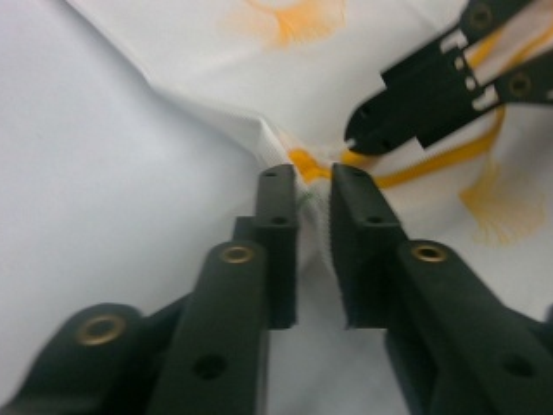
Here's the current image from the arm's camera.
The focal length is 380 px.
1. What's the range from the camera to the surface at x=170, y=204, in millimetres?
roughly 133 millimetres
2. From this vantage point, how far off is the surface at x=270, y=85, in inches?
roughly 6.8 inches
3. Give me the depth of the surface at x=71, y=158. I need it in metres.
roughly 0.137 metres
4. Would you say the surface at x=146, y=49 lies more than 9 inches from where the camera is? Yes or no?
no
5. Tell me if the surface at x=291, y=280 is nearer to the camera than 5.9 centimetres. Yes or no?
no
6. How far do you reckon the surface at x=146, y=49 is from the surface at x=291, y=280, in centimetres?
roughly 14.4 centimetres
